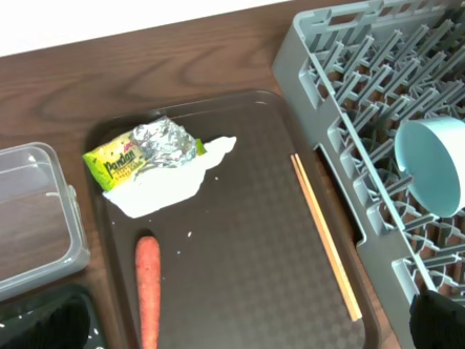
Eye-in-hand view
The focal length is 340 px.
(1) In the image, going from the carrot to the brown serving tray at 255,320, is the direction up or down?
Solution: down
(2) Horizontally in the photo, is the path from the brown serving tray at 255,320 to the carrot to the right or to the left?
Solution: left
